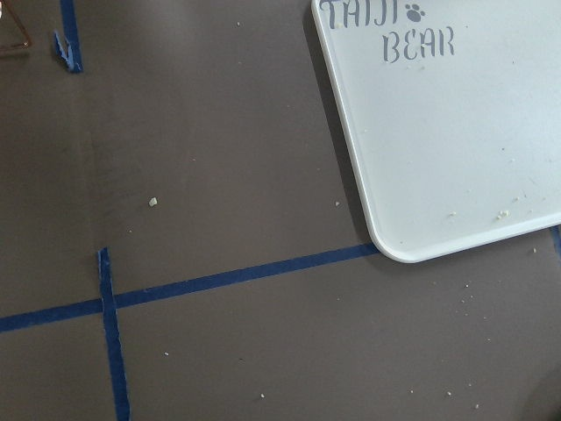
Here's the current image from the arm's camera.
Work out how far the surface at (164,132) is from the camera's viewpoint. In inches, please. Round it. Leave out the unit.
12
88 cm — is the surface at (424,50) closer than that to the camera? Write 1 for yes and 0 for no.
1
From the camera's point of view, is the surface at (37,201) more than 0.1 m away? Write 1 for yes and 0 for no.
1
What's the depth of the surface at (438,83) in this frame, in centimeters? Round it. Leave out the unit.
38
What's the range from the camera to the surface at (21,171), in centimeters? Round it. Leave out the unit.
28
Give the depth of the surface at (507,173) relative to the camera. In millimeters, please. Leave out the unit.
381
